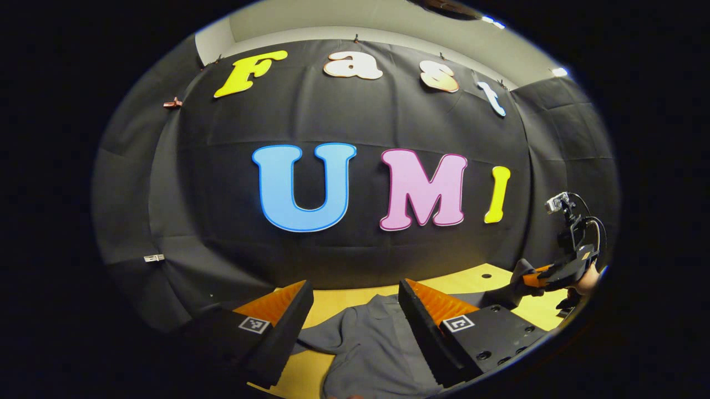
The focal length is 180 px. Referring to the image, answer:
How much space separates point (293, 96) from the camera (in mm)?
486

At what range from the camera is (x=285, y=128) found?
0.498 metres

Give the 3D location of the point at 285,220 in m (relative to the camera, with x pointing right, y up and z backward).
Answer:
(-0.219, -0.061, -0.538)

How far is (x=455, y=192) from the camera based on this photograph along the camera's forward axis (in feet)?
1.949

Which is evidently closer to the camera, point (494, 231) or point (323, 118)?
point (323, 118)

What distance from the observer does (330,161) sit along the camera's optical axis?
53.6 centimetres

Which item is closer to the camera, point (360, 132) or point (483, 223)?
point (360, 132)

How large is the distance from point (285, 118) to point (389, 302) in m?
0.813

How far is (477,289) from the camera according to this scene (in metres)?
0.515

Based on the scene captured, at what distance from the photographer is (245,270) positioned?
58.2cm

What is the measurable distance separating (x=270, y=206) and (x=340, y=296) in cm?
46.4

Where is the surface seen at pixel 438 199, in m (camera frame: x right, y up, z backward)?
(0.306, 0.018, -0.594)

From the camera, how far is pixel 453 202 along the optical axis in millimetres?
601

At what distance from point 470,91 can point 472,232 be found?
0.756 m

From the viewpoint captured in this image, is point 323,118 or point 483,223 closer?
point 323,118

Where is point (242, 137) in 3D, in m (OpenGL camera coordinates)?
(-0.377, 0.252, -0.472)

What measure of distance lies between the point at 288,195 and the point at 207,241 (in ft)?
1.393

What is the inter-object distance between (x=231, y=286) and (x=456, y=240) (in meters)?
0.975

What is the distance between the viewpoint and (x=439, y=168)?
57.3 cm

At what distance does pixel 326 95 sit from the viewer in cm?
50.8

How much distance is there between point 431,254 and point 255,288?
76.6 centimetres
